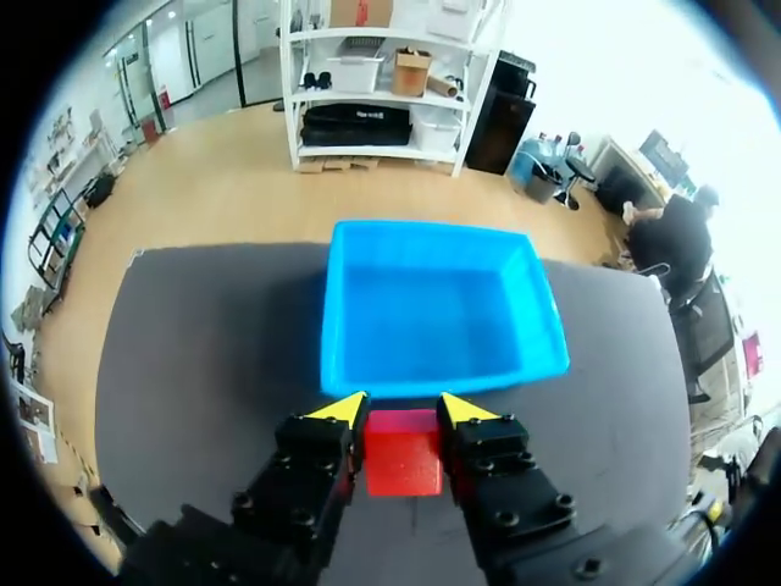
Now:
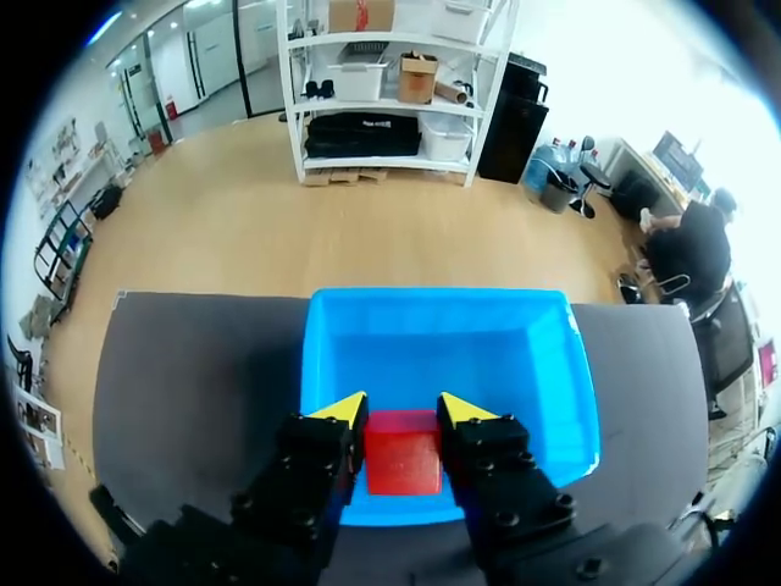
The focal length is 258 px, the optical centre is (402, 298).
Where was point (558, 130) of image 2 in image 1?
[545, 125]
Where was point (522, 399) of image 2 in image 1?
[501, 326]
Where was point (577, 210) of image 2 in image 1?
[562, 202]
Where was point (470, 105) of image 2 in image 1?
[460, 99]
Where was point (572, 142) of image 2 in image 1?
[559, 137]
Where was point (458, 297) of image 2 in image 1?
[445, 232]
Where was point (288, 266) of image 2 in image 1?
hidden
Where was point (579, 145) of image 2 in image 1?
[565, 140]
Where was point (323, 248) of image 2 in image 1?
[317, 231]
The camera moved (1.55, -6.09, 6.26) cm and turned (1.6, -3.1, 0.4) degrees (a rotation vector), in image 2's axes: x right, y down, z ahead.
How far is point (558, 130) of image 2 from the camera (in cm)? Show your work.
In image 1: (545, 125)
Lens distortion: too large to triangulate
Estimated depth ≈ 134.8 cm
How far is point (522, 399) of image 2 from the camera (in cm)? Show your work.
In image 1: (501, 326)
Lens distortion: too large to triangulate
Estimated depth ≈ 22.3 cm
